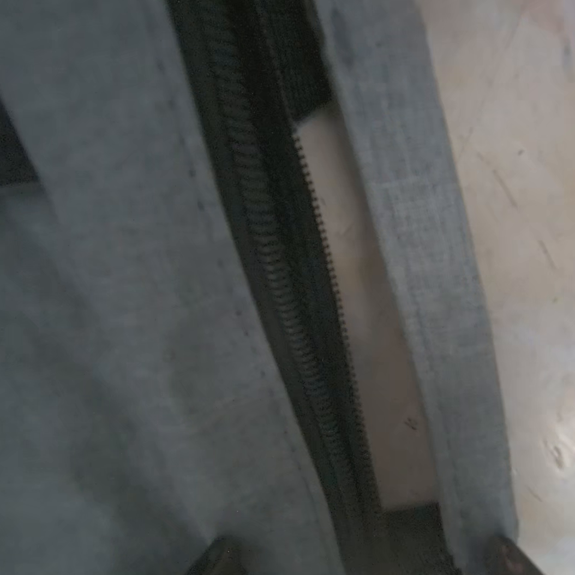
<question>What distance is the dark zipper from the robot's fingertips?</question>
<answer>~0.093m.</answer>
